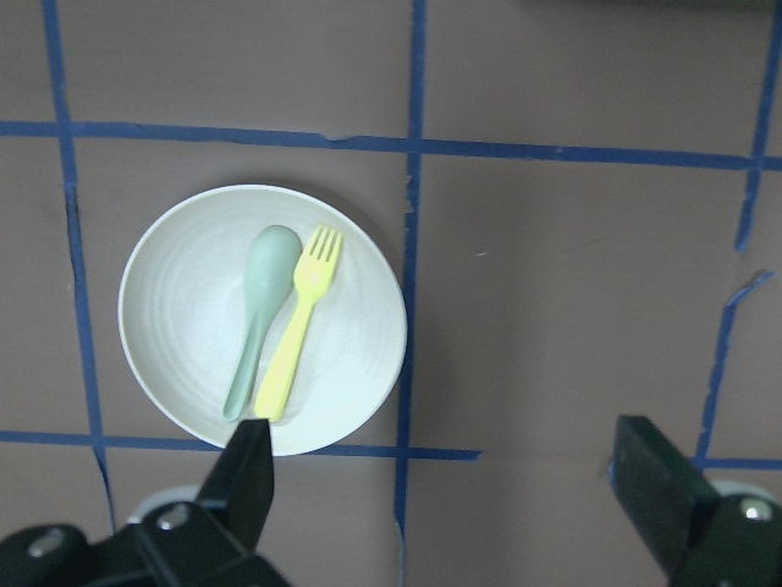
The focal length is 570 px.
**To point the jaws dead-on at the grey-green spoon at column 275, row 250, how much should they move horizontally and vertically in the gripper frame? No need to be exact. Use a full sentence.**
For a straight-on approach to the grey-green spoon at column 275, row 250, shift the end effector 11 centimeters to the left and 2 centimeters up.

**Sideways, where's the fork at column 313, row 274 compared to the fingertips? No need to be exact. Use a full sentence.**
The off-center distance of the fork at column 313, row 274 from the gripper centerline is 8 centimeters to the left.

**how much do we shift the wrist sideways to center the fingers on the off-white plate at column 180, row 311
No need to be exact. Use a full sentence.**
The lateral shift required before the jaws line up with the off-white plate at column 180, row 311 is 18 centimeters to the left.

**Would the hand remain short of the grey-green spoon at column 275, row 250 following a 40 centimeters forward move along its axis? (Y/N)**
N

